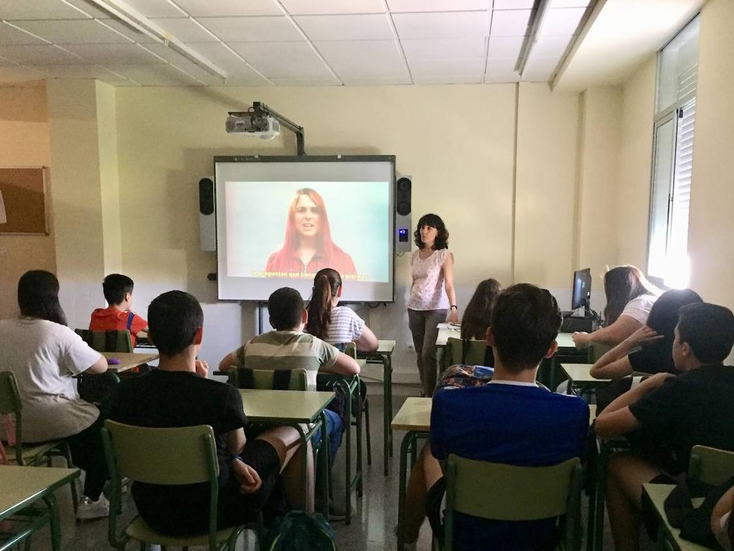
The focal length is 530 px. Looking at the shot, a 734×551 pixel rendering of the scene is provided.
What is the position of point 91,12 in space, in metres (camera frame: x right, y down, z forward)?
(-1.75, -1.67, 3.45)

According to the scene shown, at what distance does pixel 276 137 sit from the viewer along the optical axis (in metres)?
5.19

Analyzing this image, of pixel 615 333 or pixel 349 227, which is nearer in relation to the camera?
pixel 615 333

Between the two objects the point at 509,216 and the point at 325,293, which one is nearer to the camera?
the point at 325,293

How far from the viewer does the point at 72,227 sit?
17.0 ft

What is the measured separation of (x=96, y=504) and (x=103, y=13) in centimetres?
294

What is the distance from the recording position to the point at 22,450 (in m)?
2.45

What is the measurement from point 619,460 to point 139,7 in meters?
3.64

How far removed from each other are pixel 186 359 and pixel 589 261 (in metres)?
3.97

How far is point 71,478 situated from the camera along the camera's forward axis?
1.56 meters

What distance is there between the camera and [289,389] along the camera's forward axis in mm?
2410

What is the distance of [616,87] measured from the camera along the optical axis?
462 centimetres

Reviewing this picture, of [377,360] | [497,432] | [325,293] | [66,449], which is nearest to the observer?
[497,432]

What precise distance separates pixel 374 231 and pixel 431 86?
145 cm

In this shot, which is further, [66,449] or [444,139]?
[444,139]

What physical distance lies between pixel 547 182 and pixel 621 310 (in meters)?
2.12

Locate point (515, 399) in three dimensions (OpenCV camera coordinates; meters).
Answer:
(0.41, 0.34, 1.45)

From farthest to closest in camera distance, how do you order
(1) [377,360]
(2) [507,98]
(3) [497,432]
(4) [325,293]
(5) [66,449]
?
(2) [507,98], (1) [377,360], (4) [325,293], (5) [66,449], (3) [497,432]

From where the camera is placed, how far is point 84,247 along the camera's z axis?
5218 mm

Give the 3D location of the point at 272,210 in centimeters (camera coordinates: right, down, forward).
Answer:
(-91, -62, 519)

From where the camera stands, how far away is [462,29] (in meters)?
3.65

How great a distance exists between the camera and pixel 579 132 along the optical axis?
4837 mm

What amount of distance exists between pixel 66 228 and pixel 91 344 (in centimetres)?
231
